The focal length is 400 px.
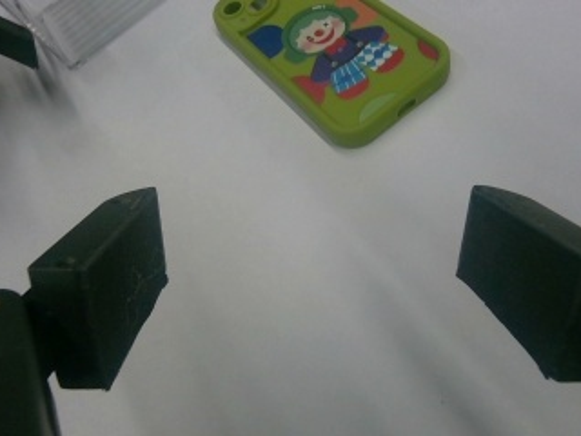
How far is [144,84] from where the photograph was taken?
27.1cm

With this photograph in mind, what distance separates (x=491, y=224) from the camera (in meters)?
0.09

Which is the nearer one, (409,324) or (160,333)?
(409,324)

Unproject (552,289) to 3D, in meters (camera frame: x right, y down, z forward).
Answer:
(0.049, 0.013, 0.073)

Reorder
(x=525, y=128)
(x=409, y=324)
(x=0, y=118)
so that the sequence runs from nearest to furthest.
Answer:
(x=409, y=324) → (x=525, y=128) → (x=0, y=118)

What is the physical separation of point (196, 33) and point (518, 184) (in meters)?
0.23

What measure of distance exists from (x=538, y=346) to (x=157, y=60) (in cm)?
28.1

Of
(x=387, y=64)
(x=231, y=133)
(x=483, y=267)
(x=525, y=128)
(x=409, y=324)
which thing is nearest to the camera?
(x=483, y=267)

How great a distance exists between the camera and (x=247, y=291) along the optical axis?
0.19 metres

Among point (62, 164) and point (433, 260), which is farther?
point (62, 164)

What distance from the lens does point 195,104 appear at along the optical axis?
0.822 ft

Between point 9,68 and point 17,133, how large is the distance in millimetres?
80

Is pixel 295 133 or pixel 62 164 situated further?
pixel 62 164

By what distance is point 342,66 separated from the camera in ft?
0.71

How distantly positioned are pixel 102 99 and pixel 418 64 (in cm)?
21.3

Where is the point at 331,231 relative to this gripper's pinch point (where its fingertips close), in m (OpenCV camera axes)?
(0.013, 0.000, 0.079)

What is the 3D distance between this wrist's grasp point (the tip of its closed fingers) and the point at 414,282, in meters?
0.08

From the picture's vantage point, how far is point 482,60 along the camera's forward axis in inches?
8.18

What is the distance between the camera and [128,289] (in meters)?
0.08

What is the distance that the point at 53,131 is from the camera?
0.28 metres

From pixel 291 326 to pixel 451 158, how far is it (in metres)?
0.11

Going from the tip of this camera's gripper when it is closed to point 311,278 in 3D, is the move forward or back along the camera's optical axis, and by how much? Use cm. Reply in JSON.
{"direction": "forward", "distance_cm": 7.2}

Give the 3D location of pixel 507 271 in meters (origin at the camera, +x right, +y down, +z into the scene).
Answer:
(0.046, 0.011, 0.085)

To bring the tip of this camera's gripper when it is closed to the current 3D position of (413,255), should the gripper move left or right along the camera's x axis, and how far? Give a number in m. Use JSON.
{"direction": "right", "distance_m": 0.048}

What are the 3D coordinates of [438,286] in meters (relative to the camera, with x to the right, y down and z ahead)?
(0.063, 0.029, 0.169)

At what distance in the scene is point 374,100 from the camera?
8.00 inches
